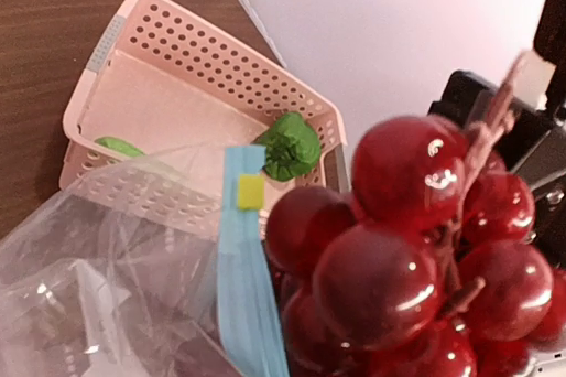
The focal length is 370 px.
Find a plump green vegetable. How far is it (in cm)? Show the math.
Position in the image: (291, 143)
Endpoints: (266, 171), (312, 128)
Apparent size = √((312 − 266)² + (171 − 128)²) = 63 px
True size ≈ 7.5 cm
Distance = focal length × true size / apparent size = 370 × 7.5 / 63 = 44.0 cm
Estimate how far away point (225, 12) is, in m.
0.527
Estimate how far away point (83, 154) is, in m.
0.214
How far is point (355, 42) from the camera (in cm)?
56.2
